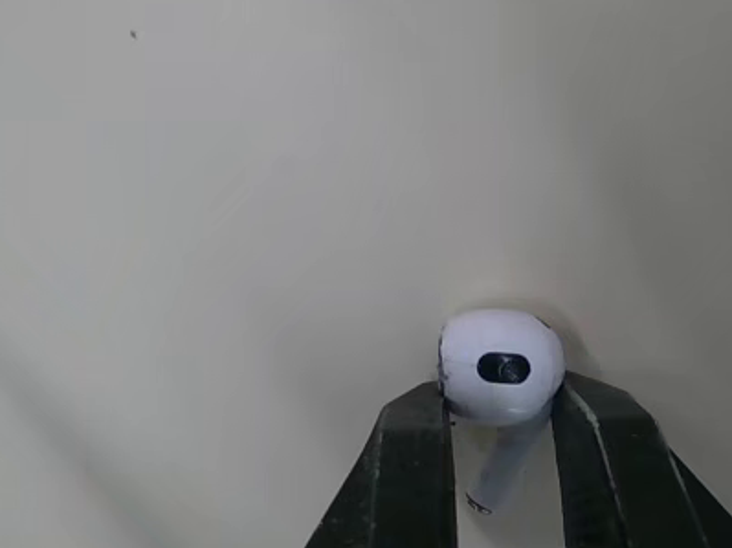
> Tell me the distance from the camera to the surface at (263, 180). Answer in a sentence.
The distance between the lens and the surface at (263, 180) is 0.103 m.
> Quick check: how far is the surface at (307, 198) from the surface at (173, 438)? Answer in a sentence.
Measured in 3D, the distance from the surface at (307, 198) to the surface at (173, 438) is 0.047 m.
> Between the surface at (483, 134) and the surface at (173, 438), which is further from where the shot was taken? Answer in a sentence.
Between the surface at (483, 134) and the surface at (173, 438), the one that lies farther from the camera is the surface at (173, 438).
> What distance separates the surface at (307, 198) from the camera? Answer in a sentence.
The surface at (307, 198) is at a depth of 0.102 m.
> The surface at (512, 504) — depth? Answer in a sentence.
From the viewpoint of this photo, the surface at (512, 504) is 0.102 m away.
> Distance of the surface at (395, 389) from the lens? Answer in a sentence.
The camera's distance to the surface at (395, 389) comes out to 0.108 m.
